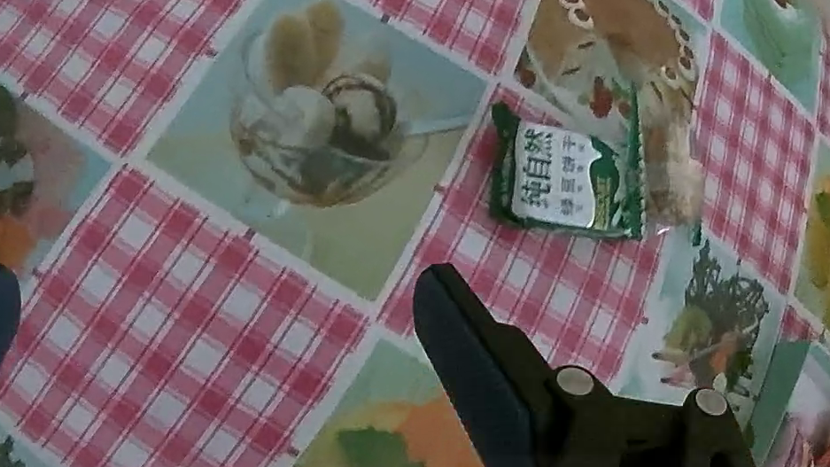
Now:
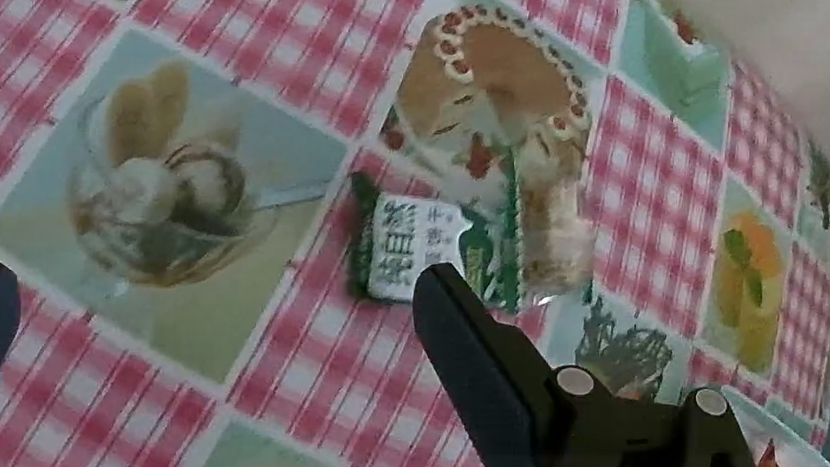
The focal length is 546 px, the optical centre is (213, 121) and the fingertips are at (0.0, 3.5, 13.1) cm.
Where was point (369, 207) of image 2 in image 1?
[510, 135]
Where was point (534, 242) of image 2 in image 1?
[655, 173]
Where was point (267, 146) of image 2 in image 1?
[416, 78]
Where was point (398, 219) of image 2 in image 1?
[537, 145]
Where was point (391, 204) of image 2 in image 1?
[530, 131]
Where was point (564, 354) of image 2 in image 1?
[675, 294]
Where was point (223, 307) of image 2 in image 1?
[377, 226]
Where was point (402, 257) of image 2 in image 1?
[542, 181]
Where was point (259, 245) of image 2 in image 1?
[410, 169]
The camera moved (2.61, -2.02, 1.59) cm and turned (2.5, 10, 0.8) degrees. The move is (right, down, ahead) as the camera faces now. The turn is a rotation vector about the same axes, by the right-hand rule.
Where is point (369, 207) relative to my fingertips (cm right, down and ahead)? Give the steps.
In image 1: (510, 135)
Lens distortion: significant, but it mostly cancels in the depth
Without the rotation = (510, 135) rotated by (-2.5, -10, -0.8) degrees = (397, 154)
Shift in y = 154 - 207 = -53 px
Pixels from centre = 154 - 121 = 33 px
Depth = (focal length * move down - pixels from centre * move ahead) / shift = (546 * (-2.02) - 33 * 1.59) / (-53) = (-1102.92 - 52.47) / (-53) = -1155.39 / (-53) = 21.8 cm
Right of the camera: about 6.5 cm
Down from the camera: about 3.6 cm
Offset = (right, down, depth) - fingertips = (6.5, 3.6, 21.8) - (0.0, 3.5, 13.1) = (6.5, 0.1, 8.7) cm
Between the fingers? no
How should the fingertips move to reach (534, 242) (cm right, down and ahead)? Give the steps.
In image 1: (655, 173)
Lens distortion: too large to triangulate
Depth: about 18.7 cm
Right of the camera: about 12.8 cm
Down from the camera: about 4.8 cm
Offset = (right, down, depth) - fingertips = (12.8, 4.8, 18.7) - (0.0, 3.5, 13.1) = (12.8, 1.3, 5.6) cm
Between the fingers? no
